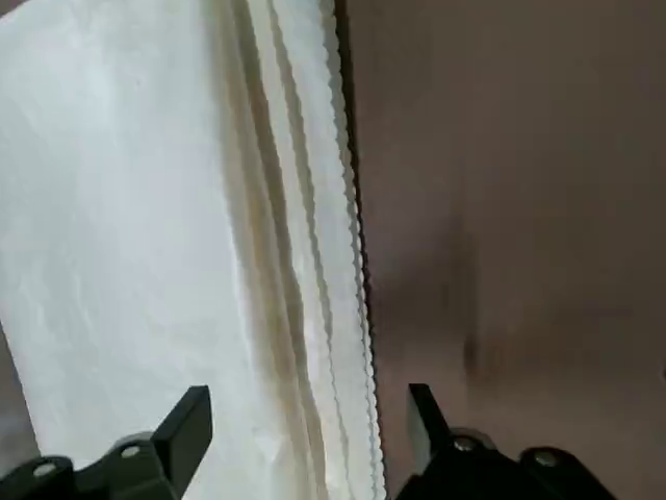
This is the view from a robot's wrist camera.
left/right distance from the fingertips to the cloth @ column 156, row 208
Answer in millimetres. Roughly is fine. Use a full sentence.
Measured sideways from the fingers, the position of the cloth @ column 156, row 208 is 87 mm left.
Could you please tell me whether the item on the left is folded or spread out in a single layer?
Folded in layers
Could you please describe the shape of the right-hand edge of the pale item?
Scalloped, with small wavy bumps
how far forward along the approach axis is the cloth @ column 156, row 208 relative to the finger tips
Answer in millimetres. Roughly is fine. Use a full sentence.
Moving straight along its axis, the tool tip reaches the level of the cloth @ column 156, row 208 after 69 mm.
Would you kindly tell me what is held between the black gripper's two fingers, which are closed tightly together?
The gripper's two fingers are actually wide apart, not closed together.
